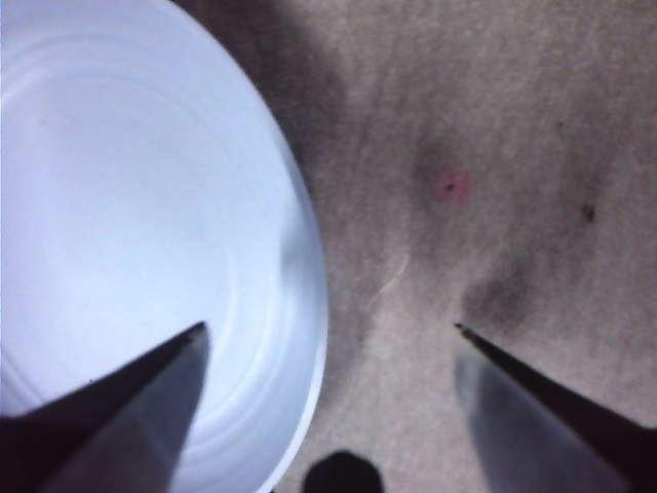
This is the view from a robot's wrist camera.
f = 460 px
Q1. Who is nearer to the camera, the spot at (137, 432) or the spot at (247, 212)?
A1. Depth-wise, of the spot at (137, 432) and the spot at (247, 212), the nearer is the spot at (137, 432).

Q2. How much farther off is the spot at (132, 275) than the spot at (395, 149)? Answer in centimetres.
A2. The additional distance from the camera to the spot at (132, 275), beyond the spot at (395, 149), is 4.0 centimetres.

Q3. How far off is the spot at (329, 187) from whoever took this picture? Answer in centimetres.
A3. The spot at (329, 187) appears at a camera distance of 15.1 centimetres.

